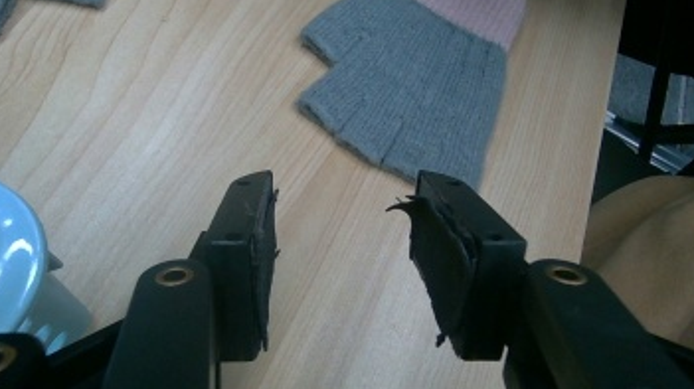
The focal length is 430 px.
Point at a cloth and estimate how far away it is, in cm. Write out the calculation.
Position in the image: (404, 99)
Opposite edges: (302, 40), (500, 90)
Apparent size = √((500 - 302)² + (90 - 40)²) = 204 px
Physical size ≈ 10.8 cm
Depth = focal length · physical size / apparent size = 430 · 10.8 / 204 = 22.8 cm
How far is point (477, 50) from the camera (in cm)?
23.7
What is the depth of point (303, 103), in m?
0.202
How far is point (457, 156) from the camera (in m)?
0.206
